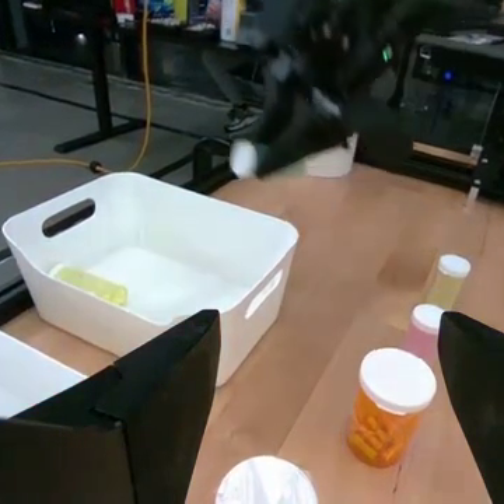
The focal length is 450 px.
**If the wrist turned the camera toward the orange bottle seen at column 399, row 385, would it be turning right or left?**
right

**Suppose you tipped the photo onto its side so its top edge faced right. Which of the orange bottle seen at column 399, row 385 or the yellowish bottle seen at column 455, row 268 would sit nearer the right edge?**
the yellowish bottle

**Which way should I slide the picture under the crop box to centre the pinkish bottle seen at column 420, row 340, right or left?**
left

